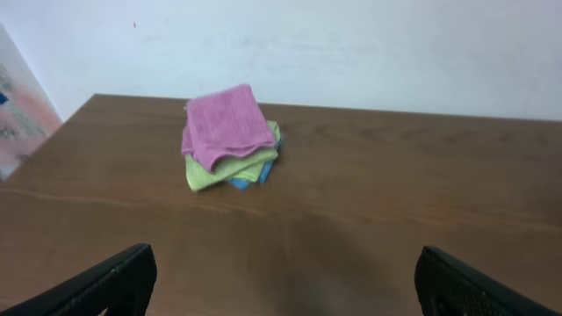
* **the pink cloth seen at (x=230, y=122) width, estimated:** 0.147 m
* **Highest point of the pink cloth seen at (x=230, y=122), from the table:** 0.127 m
